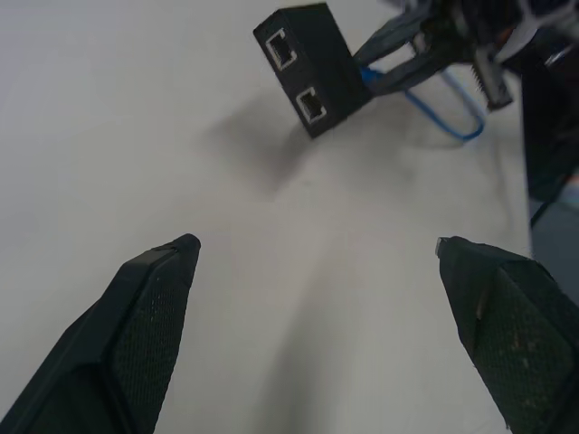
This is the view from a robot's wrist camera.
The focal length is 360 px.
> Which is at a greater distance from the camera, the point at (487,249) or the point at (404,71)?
point at (404,71)
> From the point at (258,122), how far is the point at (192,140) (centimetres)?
5.0
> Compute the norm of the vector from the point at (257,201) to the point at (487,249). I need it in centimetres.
13.0
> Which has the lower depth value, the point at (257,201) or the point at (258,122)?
point at (257,201)
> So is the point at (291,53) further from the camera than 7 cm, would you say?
Yes
